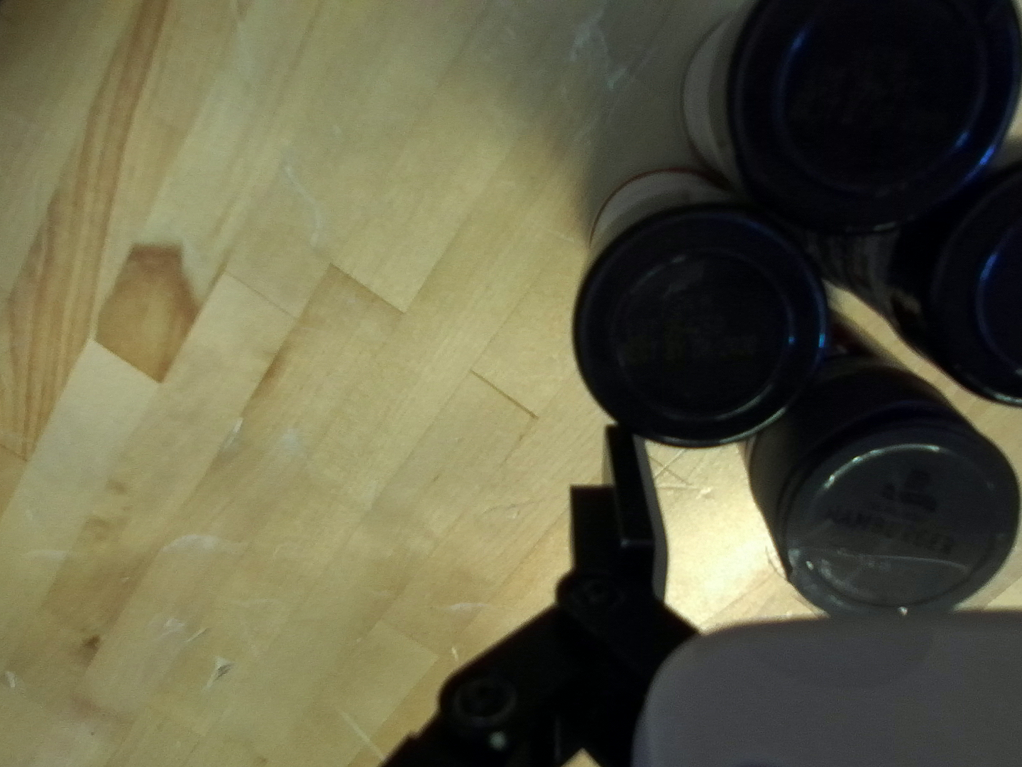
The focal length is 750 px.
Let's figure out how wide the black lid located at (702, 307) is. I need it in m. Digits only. 0.042
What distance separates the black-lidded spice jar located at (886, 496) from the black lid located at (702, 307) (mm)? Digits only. 48
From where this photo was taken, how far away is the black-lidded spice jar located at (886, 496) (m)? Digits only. 0.133
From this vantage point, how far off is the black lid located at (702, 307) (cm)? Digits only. 12.7
